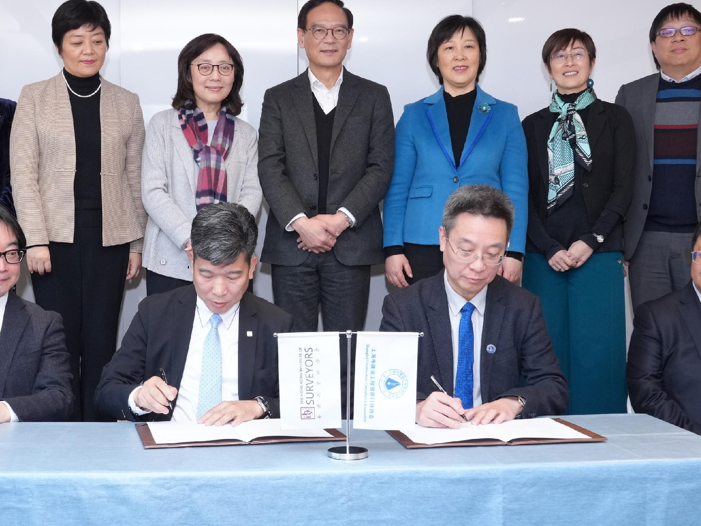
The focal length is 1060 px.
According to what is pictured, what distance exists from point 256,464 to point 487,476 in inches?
18.9

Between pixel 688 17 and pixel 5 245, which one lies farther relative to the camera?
pixel 688 17

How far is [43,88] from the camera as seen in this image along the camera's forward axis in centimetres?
417

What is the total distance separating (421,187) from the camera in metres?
4.18

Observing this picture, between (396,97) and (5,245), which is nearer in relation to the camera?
(5,245)

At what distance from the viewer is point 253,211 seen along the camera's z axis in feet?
13.7

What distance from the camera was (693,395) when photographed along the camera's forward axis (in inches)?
132

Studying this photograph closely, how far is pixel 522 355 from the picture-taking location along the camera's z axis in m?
3.09

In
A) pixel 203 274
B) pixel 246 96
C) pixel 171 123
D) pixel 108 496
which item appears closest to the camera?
pixel 108 496

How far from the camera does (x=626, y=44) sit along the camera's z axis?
5.49 metres

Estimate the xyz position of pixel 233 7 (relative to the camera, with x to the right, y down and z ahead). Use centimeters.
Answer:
(-58, -125, 523)

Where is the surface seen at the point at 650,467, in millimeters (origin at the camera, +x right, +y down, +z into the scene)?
(632, 434, 2295)

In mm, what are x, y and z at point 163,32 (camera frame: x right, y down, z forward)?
(-919, -1124, 5193)

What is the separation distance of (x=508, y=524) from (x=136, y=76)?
359 centimetres

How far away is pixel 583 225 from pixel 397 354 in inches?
82.8

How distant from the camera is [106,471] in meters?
2.15

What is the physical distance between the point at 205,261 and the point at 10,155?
164cm

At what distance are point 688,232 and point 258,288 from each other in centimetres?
212

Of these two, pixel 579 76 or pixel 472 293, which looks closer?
pixel 472 293

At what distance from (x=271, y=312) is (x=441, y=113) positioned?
1.53 meters

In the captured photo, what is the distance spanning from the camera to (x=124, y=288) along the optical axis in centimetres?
439

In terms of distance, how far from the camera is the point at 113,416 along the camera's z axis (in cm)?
307

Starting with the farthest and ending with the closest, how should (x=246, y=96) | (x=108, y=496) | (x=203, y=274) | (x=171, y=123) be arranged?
1. (x=246, y=96)
2. (x=171, y=123)
3. (x=203, y=274)
4. (x=108, y=496)
